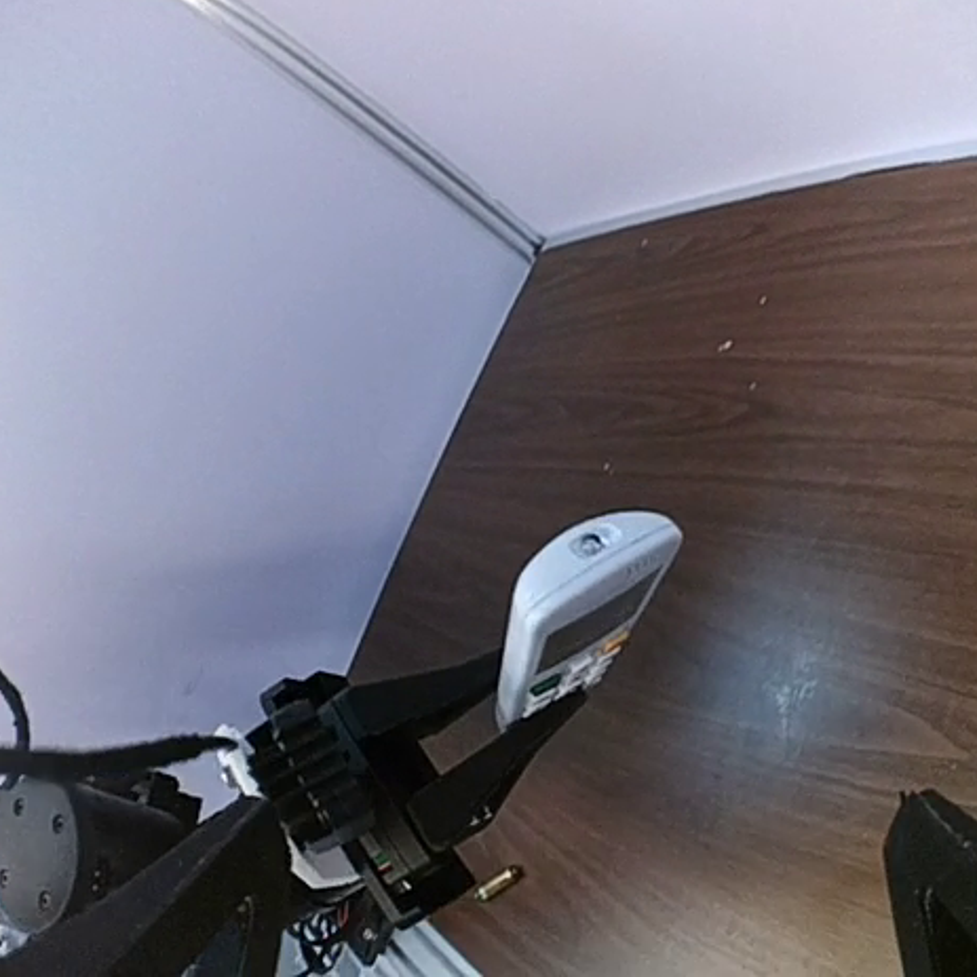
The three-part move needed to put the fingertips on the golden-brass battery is 0.052 m left, 0.366 m down and 0.237 m forward.
